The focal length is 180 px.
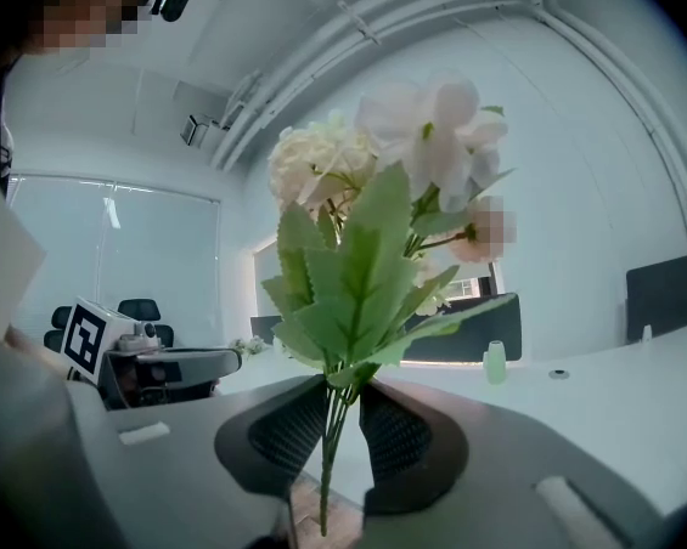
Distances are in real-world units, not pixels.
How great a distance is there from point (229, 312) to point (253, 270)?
54.7 centimetres

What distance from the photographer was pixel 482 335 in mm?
512

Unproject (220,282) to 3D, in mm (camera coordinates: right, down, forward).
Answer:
(-1289, 69, 1737)

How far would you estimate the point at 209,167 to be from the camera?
1774 mm

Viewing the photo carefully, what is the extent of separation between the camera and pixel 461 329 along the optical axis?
0.559m

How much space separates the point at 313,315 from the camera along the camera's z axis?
0.081 meters

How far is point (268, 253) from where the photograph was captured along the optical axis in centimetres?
180.7

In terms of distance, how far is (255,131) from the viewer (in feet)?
4.811

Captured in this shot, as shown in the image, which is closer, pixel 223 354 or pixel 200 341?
pixel 223 354

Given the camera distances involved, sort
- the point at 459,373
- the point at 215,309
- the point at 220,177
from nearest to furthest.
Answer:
the point at 459,373 < the point at 215,309 < the point at 220,177

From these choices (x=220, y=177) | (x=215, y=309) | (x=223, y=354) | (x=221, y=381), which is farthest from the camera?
(x=220, y=177)

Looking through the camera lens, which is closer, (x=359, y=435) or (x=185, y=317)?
(x=359, y=435)

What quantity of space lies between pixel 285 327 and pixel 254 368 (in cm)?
98.7

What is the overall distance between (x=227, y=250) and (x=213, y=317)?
730 mm

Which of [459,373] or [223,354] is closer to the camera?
[223,354]

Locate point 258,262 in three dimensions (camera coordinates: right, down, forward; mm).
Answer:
(-935, -133, 1930)

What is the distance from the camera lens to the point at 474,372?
0.480 m

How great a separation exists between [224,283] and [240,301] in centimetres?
25.6

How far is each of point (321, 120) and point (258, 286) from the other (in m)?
1.680

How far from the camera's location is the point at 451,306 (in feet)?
1.921

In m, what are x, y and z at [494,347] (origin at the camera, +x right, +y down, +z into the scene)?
(0.419, 0.200, 0.397)

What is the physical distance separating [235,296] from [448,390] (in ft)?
6.620

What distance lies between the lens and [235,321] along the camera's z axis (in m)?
1.752
